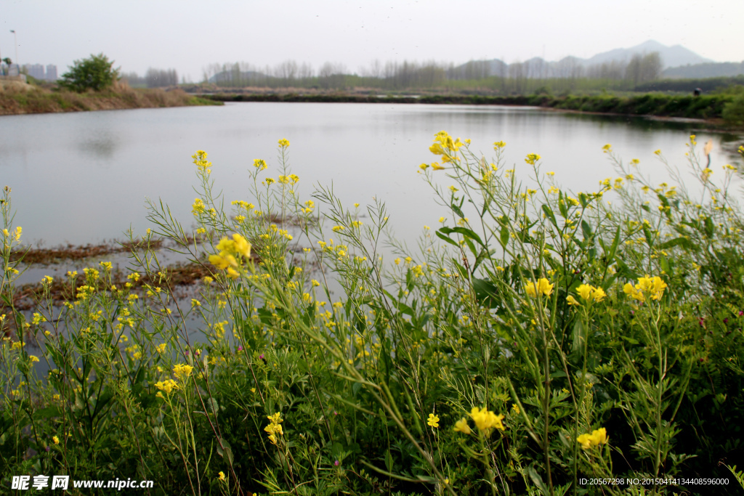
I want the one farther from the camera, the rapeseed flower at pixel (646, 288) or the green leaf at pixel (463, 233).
My answer is the green leaf.
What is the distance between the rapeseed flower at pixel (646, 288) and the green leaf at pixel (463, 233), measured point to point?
approx 20.1 centimetres
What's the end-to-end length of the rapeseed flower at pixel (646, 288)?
My estimate is 4.2 centimetres.
